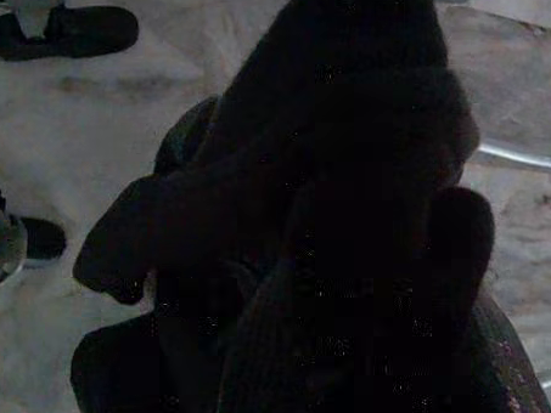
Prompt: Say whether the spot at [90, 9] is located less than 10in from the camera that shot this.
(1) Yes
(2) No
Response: (2) No

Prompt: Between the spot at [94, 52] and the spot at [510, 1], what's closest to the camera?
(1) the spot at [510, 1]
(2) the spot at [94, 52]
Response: (2) the spot at [94, 52]

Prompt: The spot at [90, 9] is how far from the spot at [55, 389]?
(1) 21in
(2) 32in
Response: (1) 21in

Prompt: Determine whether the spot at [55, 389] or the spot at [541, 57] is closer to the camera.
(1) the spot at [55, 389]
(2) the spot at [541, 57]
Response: (1) the spot at [55, 389]

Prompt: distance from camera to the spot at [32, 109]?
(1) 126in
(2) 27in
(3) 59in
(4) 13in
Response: (2) 27in

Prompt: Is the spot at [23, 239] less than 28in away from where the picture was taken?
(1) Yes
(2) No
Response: (1) Yes

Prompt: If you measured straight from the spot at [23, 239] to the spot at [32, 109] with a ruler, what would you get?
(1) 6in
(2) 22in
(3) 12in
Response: (3) 12in

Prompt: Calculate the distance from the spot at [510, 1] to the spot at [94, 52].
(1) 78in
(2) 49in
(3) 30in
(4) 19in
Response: (3) 30in

